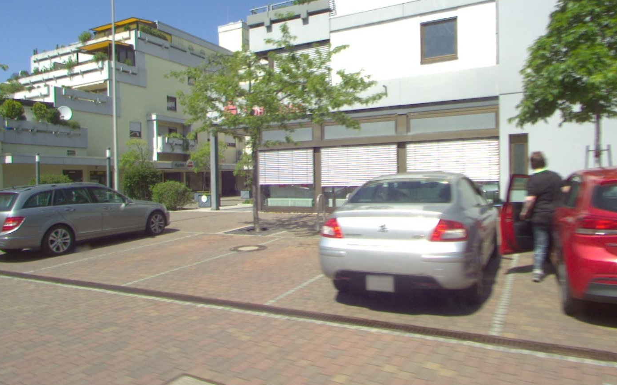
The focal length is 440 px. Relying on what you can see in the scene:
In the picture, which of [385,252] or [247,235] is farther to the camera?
[247,235]

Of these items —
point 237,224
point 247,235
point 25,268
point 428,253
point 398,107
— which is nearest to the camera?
point 428,253

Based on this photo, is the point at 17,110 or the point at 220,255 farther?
the point at 17,110

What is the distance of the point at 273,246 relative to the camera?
928 centimetres

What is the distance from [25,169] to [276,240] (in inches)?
942

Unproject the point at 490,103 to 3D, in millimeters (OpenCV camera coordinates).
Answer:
(5499, -2582, 13244)

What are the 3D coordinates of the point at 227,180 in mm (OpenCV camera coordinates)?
(-9524, -1328, 51137)

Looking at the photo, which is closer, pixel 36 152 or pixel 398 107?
pixel 398 107

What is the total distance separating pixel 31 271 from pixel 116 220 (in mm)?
2894

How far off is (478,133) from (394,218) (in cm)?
982

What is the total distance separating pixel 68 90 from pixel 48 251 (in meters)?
26.0

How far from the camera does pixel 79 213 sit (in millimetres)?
9499

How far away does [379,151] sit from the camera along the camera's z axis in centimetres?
1480

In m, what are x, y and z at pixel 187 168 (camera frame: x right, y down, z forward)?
(-10.67, -2.05, 38.36)

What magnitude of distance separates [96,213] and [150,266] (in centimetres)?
308

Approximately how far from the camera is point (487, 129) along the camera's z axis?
1331 cm

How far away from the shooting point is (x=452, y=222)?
450 cm

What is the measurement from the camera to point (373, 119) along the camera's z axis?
15.0 metres

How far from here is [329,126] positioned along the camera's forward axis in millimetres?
15839

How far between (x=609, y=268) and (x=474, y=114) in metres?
10.3

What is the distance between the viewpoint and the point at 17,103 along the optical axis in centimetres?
2620

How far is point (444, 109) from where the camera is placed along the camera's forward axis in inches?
547

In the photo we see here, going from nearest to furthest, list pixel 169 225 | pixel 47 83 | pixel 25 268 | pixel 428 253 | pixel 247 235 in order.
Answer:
pixel 428 253 → pixel 25 268 → pixel 247 235 → pixel 169 225 → pixel 47 83
